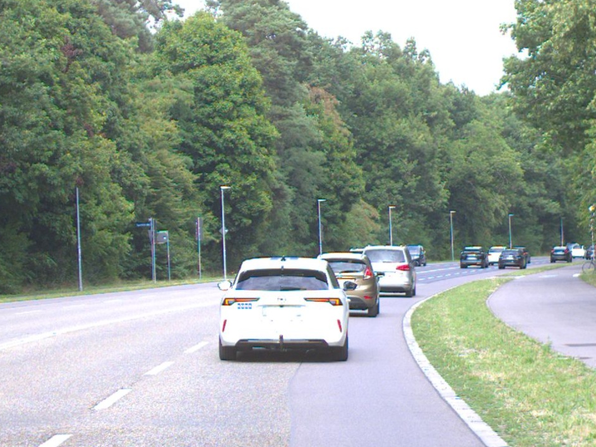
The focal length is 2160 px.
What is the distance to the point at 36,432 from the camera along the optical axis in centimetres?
1752

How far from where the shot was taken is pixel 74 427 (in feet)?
59.8

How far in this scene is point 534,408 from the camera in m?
20.3

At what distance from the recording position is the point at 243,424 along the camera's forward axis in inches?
730

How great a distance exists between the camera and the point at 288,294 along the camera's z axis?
2832 cm

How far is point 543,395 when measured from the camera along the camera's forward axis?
2147 centimetres

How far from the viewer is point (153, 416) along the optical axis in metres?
19.2

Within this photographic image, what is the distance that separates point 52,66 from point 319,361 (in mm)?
43325

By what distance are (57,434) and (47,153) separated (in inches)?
2281

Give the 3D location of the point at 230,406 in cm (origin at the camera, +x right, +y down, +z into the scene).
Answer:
(-65, 174, 2074)

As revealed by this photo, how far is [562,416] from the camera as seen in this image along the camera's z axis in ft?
63.2

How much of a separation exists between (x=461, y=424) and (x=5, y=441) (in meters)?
4.29

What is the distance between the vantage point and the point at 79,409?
19.9 meters

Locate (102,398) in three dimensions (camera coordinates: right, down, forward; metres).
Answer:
(-1.98, 1.75, 21.84)

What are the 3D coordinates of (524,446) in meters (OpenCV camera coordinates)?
(1.77, 1.73, 16.85)
